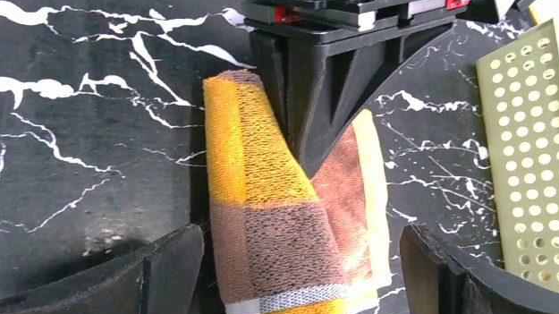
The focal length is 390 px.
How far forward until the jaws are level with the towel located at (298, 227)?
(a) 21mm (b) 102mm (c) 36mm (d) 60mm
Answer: (a) 21mm
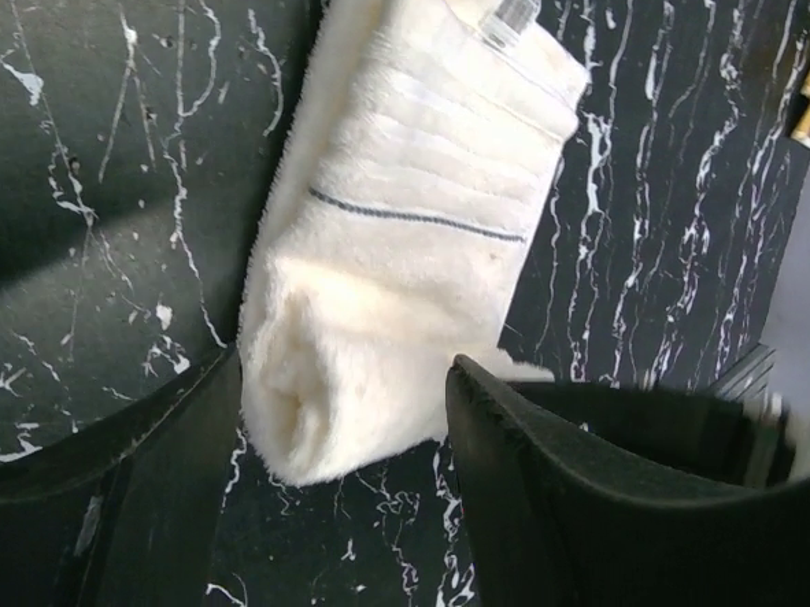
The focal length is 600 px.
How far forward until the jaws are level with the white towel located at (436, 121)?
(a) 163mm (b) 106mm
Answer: (b) 106mm
